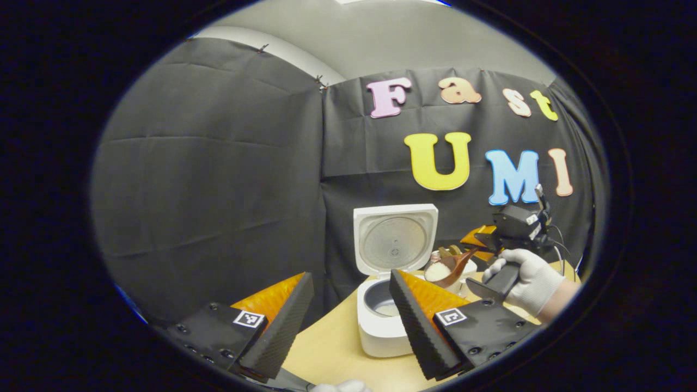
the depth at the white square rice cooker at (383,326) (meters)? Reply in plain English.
The white square rice cooker at (383,326) sits about 0.277 m away.
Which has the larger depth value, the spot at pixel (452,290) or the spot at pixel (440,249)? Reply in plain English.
The more distant is the spot at pixel (440,249).
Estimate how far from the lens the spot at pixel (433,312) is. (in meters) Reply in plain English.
The depth is 0.069 m.
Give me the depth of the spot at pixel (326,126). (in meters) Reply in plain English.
The spot at pixel (326,126) sits about 1.135 m away.
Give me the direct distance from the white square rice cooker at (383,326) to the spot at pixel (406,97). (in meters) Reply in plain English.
It's about 1.252 m.
